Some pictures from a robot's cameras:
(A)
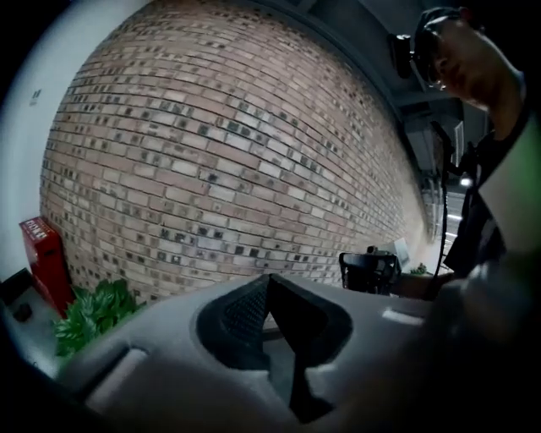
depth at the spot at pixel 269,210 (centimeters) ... 63.6
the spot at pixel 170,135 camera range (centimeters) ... 41.1
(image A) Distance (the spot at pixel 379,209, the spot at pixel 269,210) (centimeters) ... 118.1
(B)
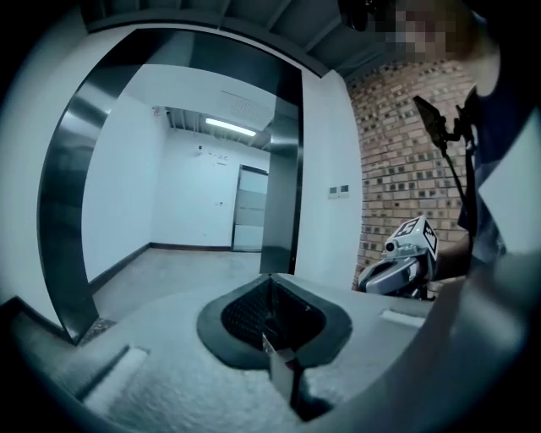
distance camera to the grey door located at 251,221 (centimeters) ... 397.1
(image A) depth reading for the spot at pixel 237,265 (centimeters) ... 62.8
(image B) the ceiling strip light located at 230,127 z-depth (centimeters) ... 257.6
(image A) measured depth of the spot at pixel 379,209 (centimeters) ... 105.6
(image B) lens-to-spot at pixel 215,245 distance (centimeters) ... 338.3
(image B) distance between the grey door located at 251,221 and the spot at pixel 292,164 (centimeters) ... 325.1
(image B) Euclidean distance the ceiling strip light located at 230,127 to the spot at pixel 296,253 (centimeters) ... 308.3
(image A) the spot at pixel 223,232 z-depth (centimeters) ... 57.4
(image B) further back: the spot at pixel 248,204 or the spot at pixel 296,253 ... spot at pixel 248,204
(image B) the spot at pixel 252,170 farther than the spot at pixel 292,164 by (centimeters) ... 309.7
